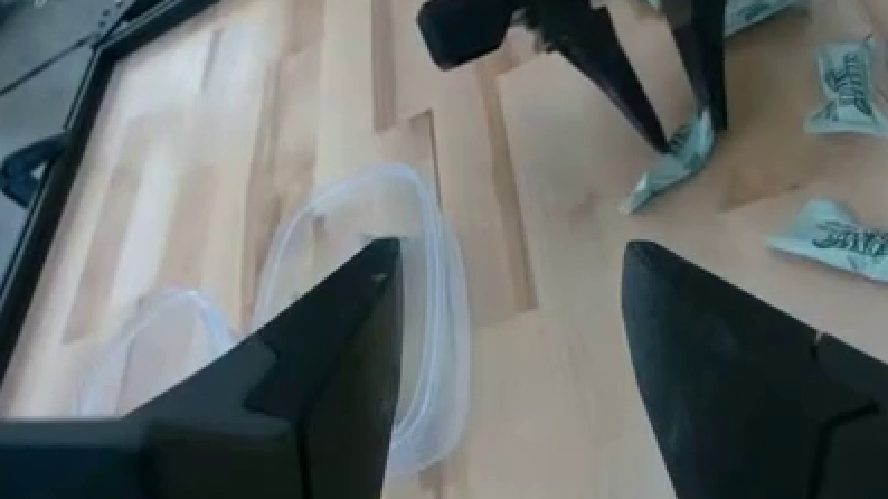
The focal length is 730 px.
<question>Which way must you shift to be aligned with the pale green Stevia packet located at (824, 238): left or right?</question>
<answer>right</answer>
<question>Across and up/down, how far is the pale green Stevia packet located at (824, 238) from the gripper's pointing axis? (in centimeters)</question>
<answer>right by 13.0, then down by 6.9</answer>
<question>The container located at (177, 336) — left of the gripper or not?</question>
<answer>yep</answer>
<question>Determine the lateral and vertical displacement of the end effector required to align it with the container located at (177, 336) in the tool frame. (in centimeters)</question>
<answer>left by 17.6, then down by 20.4</answer>
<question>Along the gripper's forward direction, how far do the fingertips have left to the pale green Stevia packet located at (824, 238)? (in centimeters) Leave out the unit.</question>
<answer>14.6</answer>
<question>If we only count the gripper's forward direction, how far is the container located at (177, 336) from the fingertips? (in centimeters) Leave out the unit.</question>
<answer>27.6</answer>
